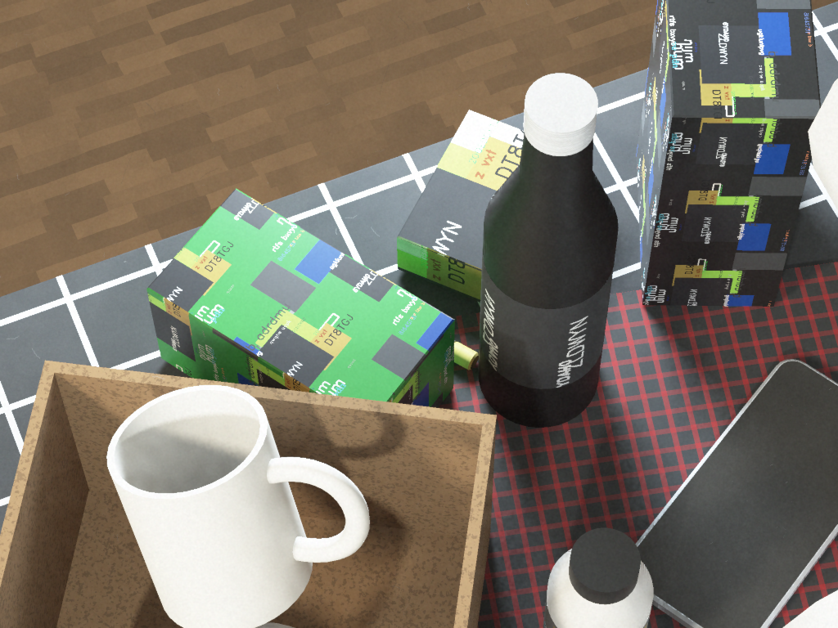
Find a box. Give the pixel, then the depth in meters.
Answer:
(724,148), 1.026 meters

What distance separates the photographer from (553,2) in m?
2.412

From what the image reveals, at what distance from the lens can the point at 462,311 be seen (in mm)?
1150

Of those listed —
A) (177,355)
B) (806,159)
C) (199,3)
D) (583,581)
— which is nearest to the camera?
(583,581)

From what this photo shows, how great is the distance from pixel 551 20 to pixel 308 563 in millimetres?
1512

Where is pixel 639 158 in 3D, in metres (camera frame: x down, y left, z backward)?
(-0.081, -0.114, -1.173)

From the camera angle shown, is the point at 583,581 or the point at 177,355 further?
the point at 177,355

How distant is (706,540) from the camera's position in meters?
1.073

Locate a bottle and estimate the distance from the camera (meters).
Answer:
(599, 585), 0.958 meters

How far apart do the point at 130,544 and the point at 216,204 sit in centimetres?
122.7

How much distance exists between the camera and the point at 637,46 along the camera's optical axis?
238.2cm

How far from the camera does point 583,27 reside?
2.394 meters

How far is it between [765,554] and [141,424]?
31.3cm

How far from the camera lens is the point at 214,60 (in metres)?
2.375

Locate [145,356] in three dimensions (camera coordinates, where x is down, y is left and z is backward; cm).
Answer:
(2.2, 13.7, -113.8)

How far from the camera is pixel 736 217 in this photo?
1.075 m

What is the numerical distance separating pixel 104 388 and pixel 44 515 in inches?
2.49

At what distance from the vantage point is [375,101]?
2.347m

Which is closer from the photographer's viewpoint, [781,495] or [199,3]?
[781,495]
